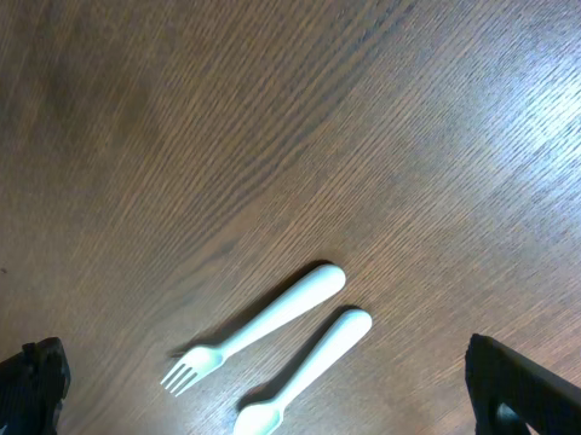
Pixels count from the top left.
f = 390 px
**Question:** Estimate depth: pixel x=173, y=132. (in centimeters) Tell me briefly.
**Answer:** Its depth is about 21.1 cm.

**Question:** How much distance separates the camera from pixel x=506, y=238? (in centimeters) Tell me briefly.
**Answer:** Somewhere near 24.4 cm.

**Question:** So how far away from us is pixel x=475, y=330 in this picture? (in centimeters) Tell me briefly.
**Answer:** 27.7 cm.

**Question:** Tell me how far into the scene pixel x=24, y=56 sits, measured from the camera. (in centimeters) Tell me briefly.
**Answer:** Around 19.1 cm.

**Question:** If you measured straight from pixel x=289, y=364 to pixel x=475, y=330 with a ruler, what would you get? (in centimeters) Tell me briefly.
**Answer:** It comes to 13.0 cm.

**Question:** Of pixel x=289, y=364 and pixel x=513, y=111, which is a longer way from the camera? Tell me briefly.
**Answer:** Pixel x=289, y=364 is further.

